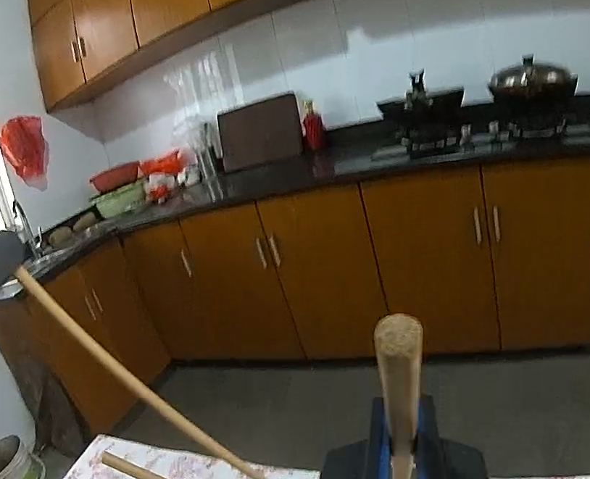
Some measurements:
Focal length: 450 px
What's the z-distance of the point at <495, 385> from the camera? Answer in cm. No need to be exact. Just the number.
135

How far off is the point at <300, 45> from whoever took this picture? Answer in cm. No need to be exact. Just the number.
190

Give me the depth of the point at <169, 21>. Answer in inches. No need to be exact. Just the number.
67

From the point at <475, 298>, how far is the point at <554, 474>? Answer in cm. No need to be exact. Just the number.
64

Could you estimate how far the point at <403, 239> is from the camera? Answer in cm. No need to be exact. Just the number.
141

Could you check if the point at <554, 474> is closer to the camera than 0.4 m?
No.

